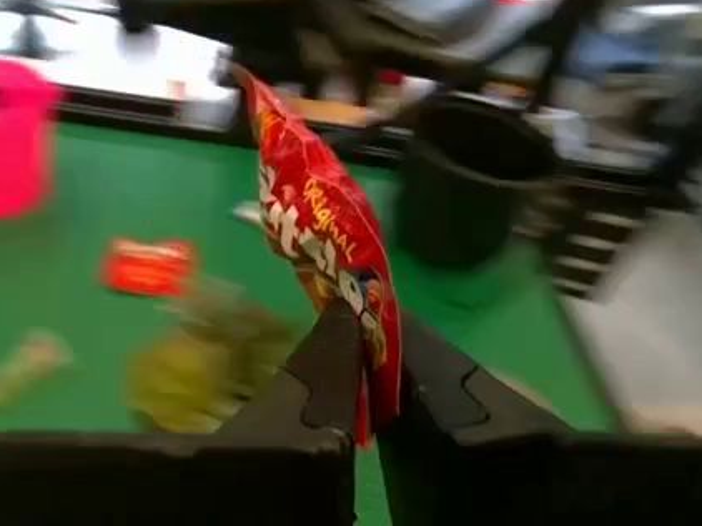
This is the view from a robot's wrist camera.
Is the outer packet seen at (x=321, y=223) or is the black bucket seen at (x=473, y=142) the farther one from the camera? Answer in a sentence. I think the black bucket.
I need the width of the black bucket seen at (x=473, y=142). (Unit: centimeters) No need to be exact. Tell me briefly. 12 cm wide.
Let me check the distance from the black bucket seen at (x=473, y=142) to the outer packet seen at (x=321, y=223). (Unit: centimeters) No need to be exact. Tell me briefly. 58 cm or so.
